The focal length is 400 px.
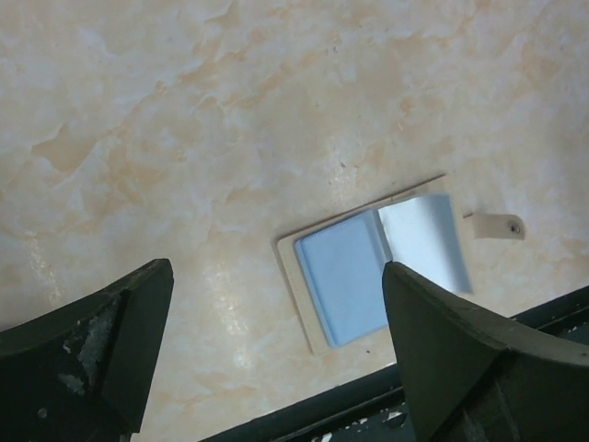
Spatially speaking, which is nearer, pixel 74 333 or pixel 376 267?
pixel 74 333

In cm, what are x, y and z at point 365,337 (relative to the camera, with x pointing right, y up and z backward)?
(6.0, -9.8, -33.8)

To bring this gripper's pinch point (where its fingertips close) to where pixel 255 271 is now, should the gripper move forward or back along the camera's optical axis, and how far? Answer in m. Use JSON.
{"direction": "forward", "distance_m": 0.160}

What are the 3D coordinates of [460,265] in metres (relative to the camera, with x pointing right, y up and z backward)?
(0.132, -0.036, -0.323)

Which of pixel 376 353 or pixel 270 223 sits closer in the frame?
pixel 270 223

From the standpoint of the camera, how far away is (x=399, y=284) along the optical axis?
13.1 cm

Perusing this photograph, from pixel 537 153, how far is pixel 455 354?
33.9cm

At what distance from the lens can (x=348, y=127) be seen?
0.316m

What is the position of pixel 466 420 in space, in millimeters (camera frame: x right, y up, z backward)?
(36, -42, -85)

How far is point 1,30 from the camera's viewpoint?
25.0 cm

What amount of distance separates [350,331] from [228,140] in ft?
0.585

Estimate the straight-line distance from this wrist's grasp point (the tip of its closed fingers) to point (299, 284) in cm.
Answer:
17.1

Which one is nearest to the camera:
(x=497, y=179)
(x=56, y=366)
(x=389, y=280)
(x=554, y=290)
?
(x=56, y=366)

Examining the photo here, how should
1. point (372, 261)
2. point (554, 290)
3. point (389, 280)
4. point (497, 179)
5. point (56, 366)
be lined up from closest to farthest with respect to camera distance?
1. point (56, 366)
2. point (389, 280)
3. point (372, 261)
4. point (497, 179)
5. point (554, 290)

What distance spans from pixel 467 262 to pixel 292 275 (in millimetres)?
140

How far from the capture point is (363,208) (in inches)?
12.81

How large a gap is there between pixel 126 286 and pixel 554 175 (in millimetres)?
388

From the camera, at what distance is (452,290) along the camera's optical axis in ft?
1.095

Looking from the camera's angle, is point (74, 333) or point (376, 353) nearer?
point (74, 333)

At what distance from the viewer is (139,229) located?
0.932 ft

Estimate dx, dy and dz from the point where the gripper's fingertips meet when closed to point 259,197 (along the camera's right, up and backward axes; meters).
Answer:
(-0.020, 0.037, -0.155)

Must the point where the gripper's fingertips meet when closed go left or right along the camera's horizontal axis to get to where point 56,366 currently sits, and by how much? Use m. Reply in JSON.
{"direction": "left", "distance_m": 0.036}

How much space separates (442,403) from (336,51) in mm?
275

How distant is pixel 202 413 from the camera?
0.309 m

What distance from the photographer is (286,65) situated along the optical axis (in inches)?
11.81

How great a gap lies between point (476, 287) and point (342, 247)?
0.137 meters

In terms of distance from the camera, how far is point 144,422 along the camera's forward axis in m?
0.298
